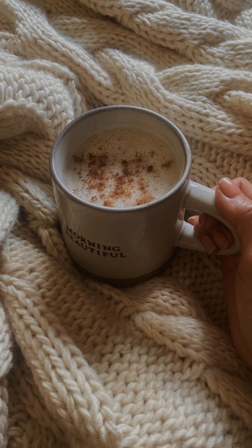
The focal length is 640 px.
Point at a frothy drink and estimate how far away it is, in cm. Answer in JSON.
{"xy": [121, 168], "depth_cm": 42.7}
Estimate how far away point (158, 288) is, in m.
0.434
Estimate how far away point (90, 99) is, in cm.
49.7
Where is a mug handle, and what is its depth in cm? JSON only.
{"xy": [208, 207], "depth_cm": 40.5}
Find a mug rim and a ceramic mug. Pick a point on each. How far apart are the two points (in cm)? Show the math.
Mug rim: pixel (135, 207), depth ≈ 37.0 cm
Ceramic mug: pixel (136, 225), depth ≈ 38.1 cm
Offset in the image plane ≈ 1.1 cm
Depth offset = 38.1 - 37.0 = 1.1 cm
Straight-line distance = √(offset in the image plane² + depth offset²) = √(1.1² + 1.1²) = 1.6 cm
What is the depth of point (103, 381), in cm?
40.0
